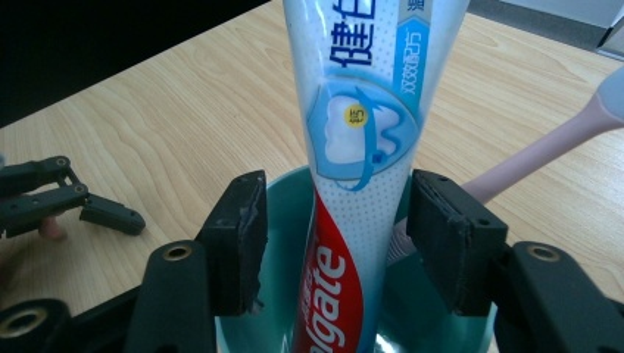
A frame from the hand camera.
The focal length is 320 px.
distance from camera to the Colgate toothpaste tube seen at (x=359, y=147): 0.080 m
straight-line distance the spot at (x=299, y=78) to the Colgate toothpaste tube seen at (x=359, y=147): 0.023 m
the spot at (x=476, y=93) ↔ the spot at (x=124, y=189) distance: 0.318 m
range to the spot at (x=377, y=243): 0.081 m
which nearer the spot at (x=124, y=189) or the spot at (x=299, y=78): The spot at (x=299, y=78)
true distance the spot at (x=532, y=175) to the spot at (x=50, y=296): 0.346 m
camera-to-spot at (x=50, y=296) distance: 0.217 m
